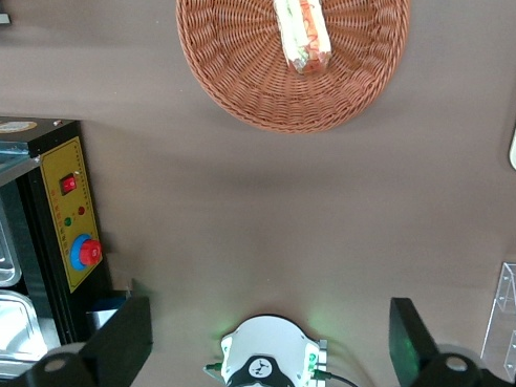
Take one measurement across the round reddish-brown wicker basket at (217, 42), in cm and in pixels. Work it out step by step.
Real span ≈ 29.3 cm
Opposite edges: (177, 24), (408, 24)
Span in the image = 408 − 177 = 231 px
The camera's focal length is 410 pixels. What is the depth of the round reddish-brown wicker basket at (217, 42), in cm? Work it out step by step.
Depth = focal length × real span ÷ span in the image = 410 × 29.3 ÷ 231 = 52.0 cm
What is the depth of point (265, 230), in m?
0.695
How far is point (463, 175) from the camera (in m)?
0.628
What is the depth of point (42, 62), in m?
0.612
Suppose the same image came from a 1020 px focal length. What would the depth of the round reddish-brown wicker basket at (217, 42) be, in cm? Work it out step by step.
Depth = focal length × real span ÷ span in the image = 1020 × 29.3 ÷ 231 = 129.4 cm
